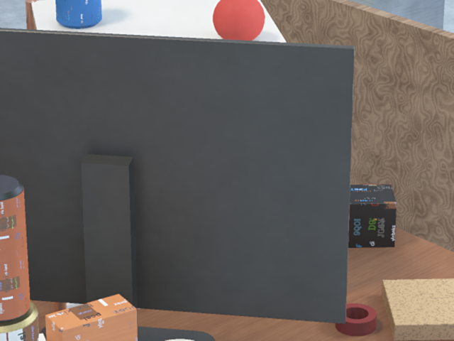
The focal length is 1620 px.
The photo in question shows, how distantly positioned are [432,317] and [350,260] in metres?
0.22

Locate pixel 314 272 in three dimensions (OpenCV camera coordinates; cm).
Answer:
(10.1, 11.7, 187.2)

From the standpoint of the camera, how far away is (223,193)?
1.85 meters

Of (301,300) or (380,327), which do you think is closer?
(301,300)

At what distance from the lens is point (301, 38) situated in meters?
2.71

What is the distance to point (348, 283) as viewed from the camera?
2166 mm

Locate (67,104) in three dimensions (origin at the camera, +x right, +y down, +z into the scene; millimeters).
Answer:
(-181, -75, 1836)

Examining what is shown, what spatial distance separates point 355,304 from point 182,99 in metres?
0.42

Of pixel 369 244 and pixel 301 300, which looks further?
pixel 369 244

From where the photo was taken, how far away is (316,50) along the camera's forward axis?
5.786 feet

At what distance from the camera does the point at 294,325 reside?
206.2 cm

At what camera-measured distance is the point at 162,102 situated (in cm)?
181.7

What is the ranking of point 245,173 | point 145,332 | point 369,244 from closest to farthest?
point 245,173 → point 145,332 → point 369,244

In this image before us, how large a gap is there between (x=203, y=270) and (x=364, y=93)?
81.4cm

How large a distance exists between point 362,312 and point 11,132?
1.698 ft

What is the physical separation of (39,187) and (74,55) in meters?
0.17

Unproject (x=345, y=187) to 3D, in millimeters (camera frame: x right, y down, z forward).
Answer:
(133, 19, 1823)

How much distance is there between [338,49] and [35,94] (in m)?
0.35

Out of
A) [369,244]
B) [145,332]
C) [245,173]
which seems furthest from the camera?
[369,244]

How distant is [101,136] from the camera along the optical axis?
1.84 meters

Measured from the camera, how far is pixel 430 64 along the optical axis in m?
2.50

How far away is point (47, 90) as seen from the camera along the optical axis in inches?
72.16
